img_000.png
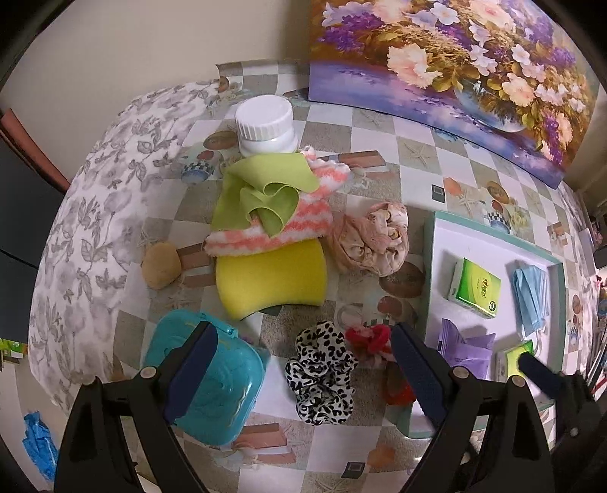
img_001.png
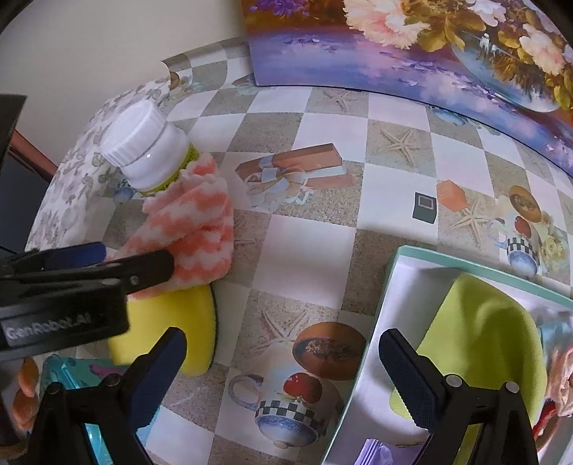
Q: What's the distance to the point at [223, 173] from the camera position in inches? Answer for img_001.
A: That's 8.7 inches.
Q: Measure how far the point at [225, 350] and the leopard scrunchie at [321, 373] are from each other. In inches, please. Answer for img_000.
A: The distance is about 3.5 inches.
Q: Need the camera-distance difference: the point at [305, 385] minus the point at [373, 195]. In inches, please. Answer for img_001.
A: I'd say -1.8 inches.
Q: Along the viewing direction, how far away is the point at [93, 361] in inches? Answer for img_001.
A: I'd say 5.1 inches.
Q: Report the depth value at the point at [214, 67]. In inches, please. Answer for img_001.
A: Approximately 11.6 inches.
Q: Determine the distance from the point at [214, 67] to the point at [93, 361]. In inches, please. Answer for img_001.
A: Approximately 15.8 inches.
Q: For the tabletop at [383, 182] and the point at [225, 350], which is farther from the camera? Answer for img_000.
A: The tabletop at [383, 182] is further.
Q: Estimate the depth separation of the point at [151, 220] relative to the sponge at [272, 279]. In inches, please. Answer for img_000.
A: The gap is 2.2 inches.
